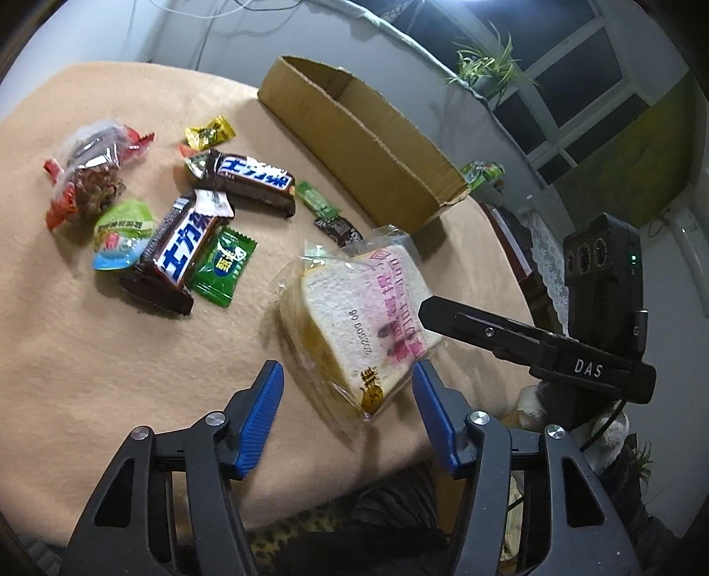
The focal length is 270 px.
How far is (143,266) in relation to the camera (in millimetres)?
100

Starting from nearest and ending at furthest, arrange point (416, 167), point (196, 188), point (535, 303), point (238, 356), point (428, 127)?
point (238, 356) < point (196, 188) < point (416, 167) < point (428, 127) < point (535, 303)

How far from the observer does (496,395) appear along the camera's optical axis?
0.834ft

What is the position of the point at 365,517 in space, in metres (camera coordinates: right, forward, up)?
(0.023, 0.306, -0.333)

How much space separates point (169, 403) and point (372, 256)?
143 mm

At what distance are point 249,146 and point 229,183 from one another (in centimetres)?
7.8

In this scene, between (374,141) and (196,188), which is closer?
(196,188)

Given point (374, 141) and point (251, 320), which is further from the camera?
point (374, 141)

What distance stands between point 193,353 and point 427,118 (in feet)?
2.92

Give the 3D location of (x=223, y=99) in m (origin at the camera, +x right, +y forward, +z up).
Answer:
(-0.138, 0.219, 0.214)

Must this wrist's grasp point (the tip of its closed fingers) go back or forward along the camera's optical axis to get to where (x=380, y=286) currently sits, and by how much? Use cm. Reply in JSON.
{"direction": "forward", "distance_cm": 3.5}

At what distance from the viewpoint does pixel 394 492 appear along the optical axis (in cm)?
34.0

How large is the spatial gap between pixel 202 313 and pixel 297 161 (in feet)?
0.57

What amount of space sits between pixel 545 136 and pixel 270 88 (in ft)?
7.47

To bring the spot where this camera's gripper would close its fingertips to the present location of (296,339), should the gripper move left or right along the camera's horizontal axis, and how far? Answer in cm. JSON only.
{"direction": "left", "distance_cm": 2.8}

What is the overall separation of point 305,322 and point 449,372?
151 millimetres

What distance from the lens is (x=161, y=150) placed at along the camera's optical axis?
15.0 centimetres

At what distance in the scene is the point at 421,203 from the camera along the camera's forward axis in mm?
218

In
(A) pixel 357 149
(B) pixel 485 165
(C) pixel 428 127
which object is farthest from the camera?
(B) pixel 485 165

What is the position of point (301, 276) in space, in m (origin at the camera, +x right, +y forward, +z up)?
(-0.025, 0.140, 0.009)

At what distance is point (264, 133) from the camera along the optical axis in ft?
0.75

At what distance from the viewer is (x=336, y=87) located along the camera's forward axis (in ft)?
1.08

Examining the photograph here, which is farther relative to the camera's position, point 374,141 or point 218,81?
point 218,81

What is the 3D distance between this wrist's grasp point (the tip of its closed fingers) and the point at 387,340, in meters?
0.03

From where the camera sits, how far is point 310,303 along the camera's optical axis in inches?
5.28

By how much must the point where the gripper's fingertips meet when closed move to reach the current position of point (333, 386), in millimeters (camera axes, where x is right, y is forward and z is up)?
(-8, 0, -11)

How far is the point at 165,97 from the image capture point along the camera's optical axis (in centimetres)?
17.1
